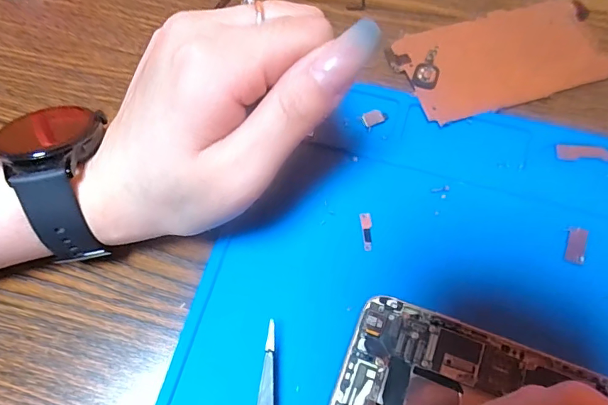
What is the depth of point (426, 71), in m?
0.220
